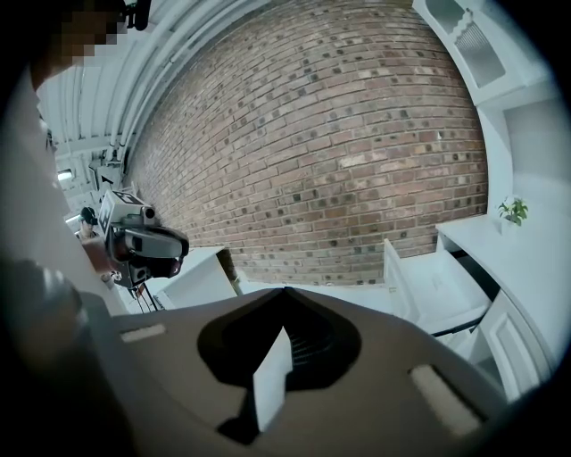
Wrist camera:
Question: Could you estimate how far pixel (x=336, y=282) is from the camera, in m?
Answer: 0.83 m

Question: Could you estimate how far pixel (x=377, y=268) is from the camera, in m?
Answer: 0.69 m

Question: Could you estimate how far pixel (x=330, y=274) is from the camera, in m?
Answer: 0.82 m

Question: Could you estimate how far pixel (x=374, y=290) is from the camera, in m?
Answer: 0.72 m

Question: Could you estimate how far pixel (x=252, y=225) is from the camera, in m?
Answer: 0.90 m

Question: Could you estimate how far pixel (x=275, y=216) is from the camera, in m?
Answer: 0.82 m

